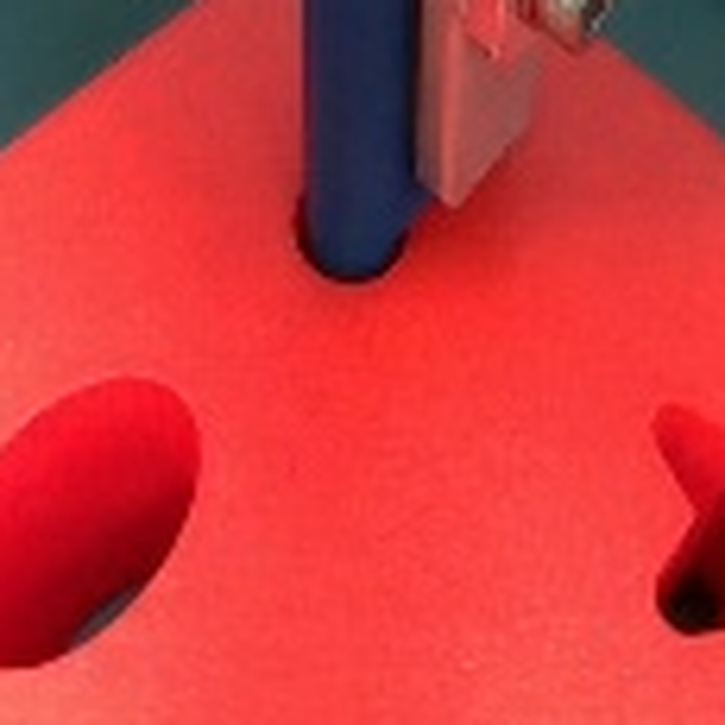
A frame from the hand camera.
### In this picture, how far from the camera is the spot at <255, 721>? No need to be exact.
12 cm

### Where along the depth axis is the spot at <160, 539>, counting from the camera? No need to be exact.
16 cm

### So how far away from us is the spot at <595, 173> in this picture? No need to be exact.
16 cm

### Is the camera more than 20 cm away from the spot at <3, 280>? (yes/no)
No

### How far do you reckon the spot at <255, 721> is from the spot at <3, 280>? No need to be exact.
6 cm

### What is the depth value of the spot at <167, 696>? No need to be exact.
12 cm

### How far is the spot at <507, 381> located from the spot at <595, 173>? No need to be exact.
4 cm

